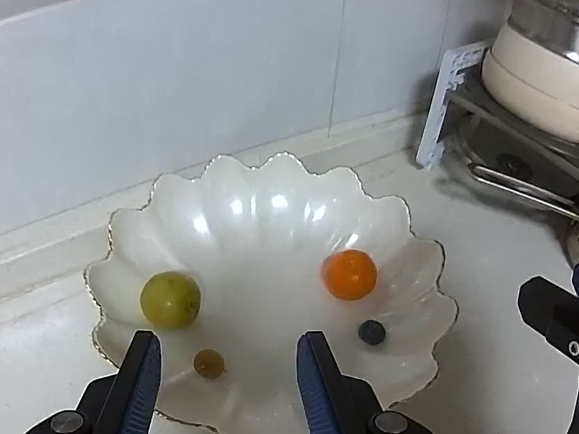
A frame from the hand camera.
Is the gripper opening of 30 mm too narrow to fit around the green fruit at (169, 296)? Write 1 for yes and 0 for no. 1
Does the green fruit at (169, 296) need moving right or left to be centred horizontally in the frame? right
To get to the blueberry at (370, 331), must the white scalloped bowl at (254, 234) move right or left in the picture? right
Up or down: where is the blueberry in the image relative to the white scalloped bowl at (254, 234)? down
